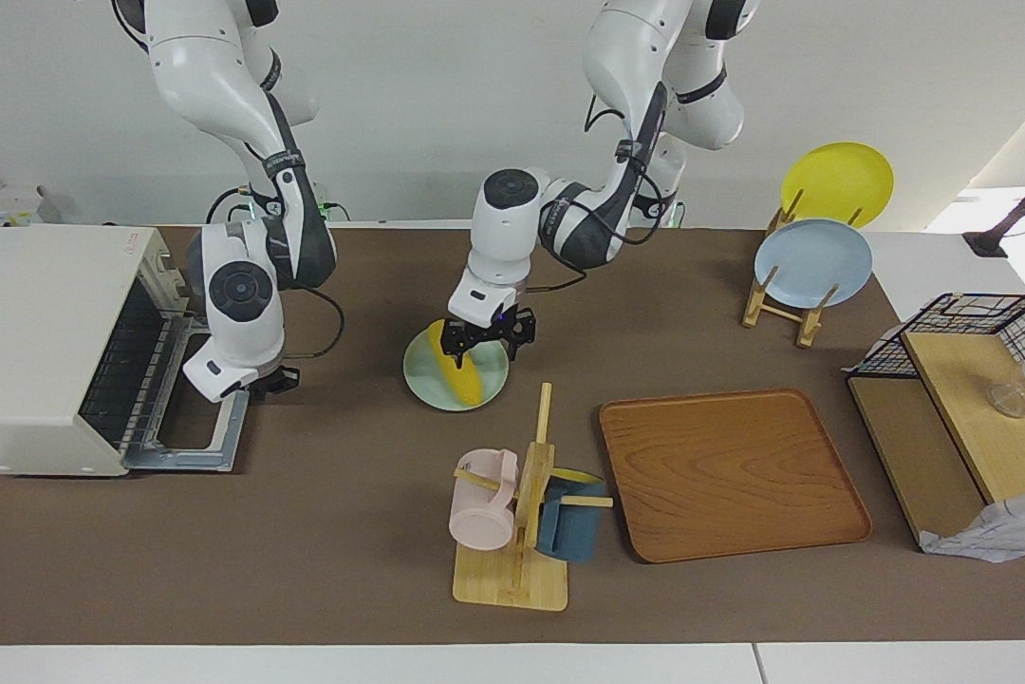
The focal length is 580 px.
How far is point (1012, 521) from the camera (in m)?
0.743
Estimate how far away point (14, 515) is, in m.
0.871
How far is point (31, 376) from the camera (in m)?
0.774
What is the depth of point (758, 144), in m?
1.848
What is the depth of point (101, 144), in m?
1.753
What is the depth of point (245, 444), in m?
0.935
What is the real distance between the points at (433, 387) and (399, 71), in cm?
101.8
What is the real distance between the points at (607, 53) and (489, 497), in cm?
58.1
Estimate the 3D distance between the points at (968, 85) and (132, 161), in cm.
250.2
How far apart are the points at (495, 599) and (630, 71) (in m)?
0.727
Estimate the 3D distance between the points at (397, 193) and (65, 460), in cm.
134.1
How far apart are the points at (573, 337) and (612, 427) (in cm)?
19.6
